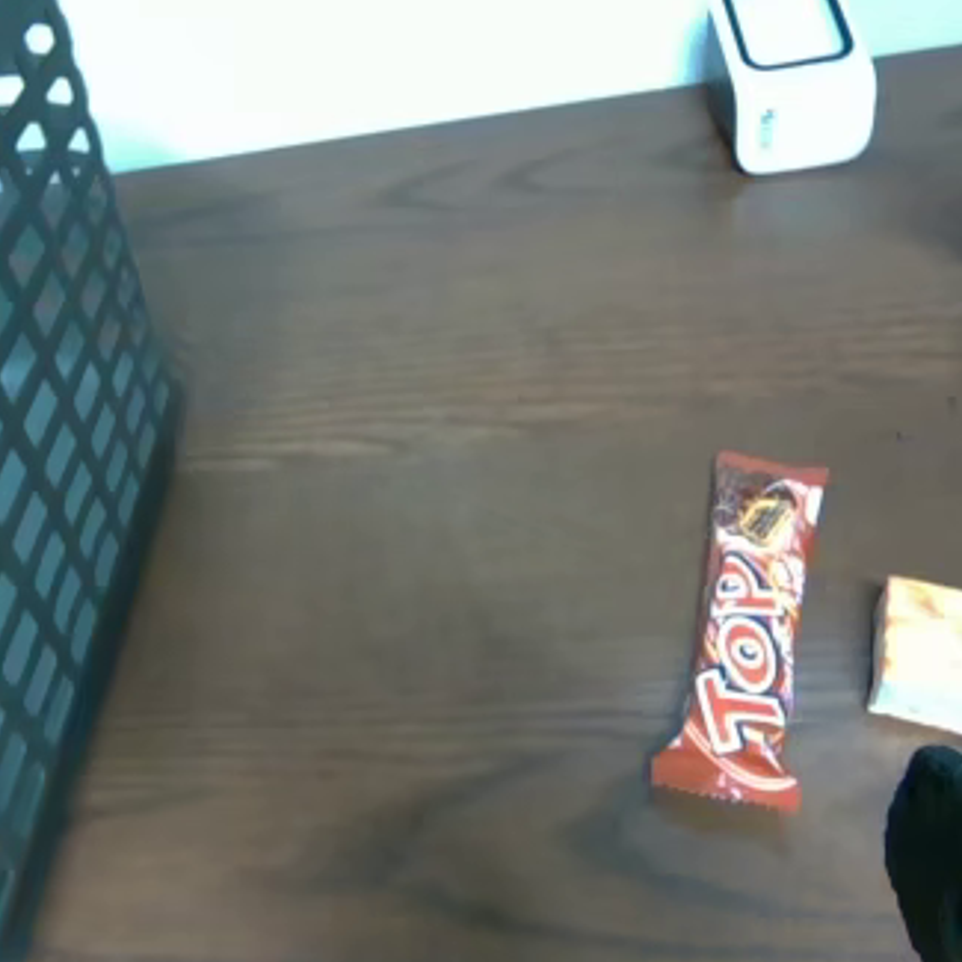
Give me the side offset to the small packet located at (x=723, y=762), measured from the fingertips.
(A) left: 11.1 centimeters
(B) right: 11.1 centimeters
B
how far do the fingers have to go forward to get to the small packet located at (x=723, y=762)
(A) 42.1 centimeters
(B) 9.9 centimeters
(C) 20.4 centimeters
C
